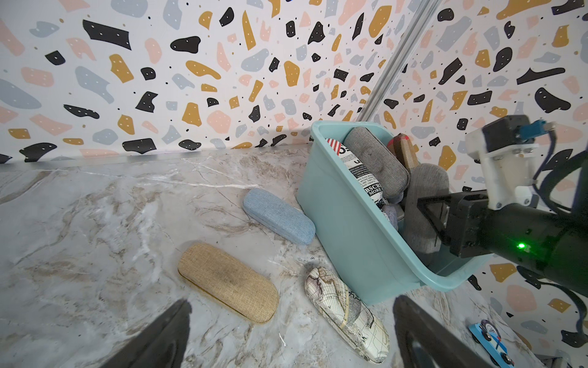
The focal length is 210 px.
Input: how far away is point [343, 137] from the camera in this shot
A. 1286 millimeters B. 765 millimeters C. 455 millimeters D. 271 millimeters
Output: C
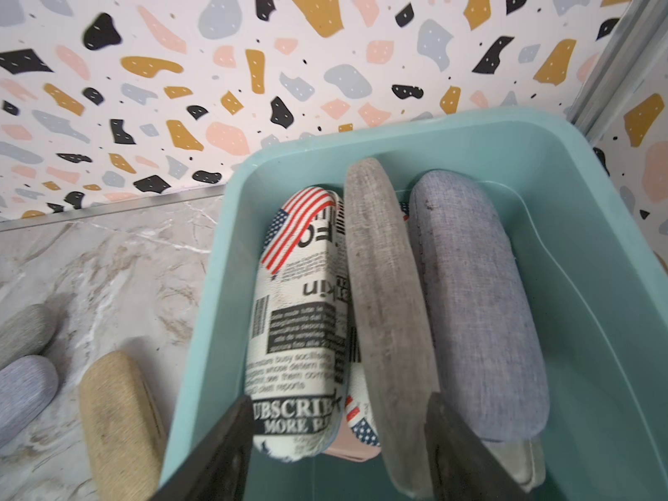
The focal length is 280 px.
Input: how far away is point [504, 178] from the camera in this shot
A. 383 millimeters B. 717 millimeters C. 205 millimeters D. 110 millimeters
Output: C
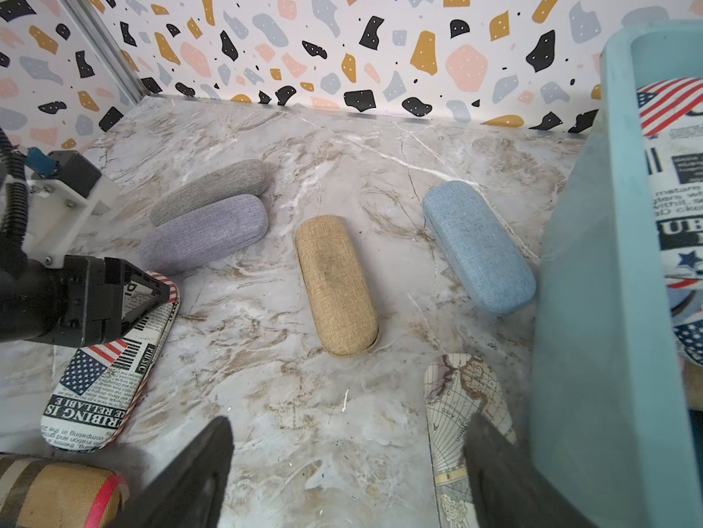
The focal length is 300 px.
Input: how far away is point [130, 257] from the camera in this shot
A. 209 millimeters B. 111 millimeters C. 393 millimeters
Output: C
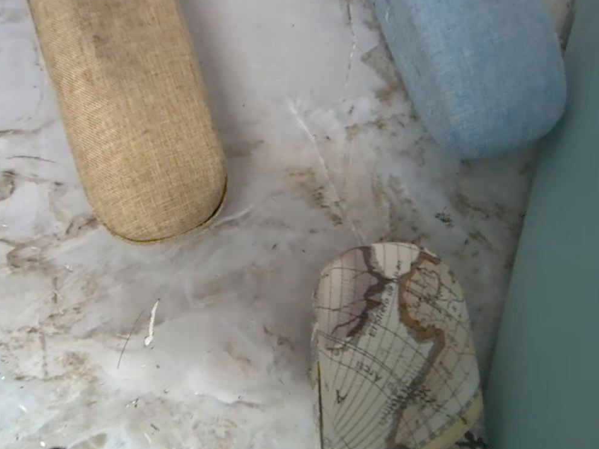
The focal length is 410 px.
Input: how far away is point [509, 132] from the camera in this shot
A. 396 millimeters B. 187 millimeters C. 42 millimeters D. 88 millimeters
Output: B
